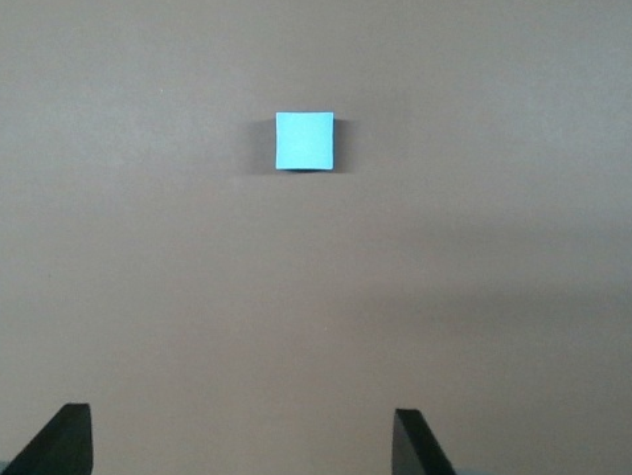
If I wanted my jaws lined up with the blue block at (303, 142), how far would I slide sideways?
Right: 3.9 centimeters

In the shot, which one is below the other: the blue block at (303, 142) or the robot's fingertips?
The robot's fingertips

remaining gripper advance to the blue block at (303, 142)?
Approx. 39.2 centimeters

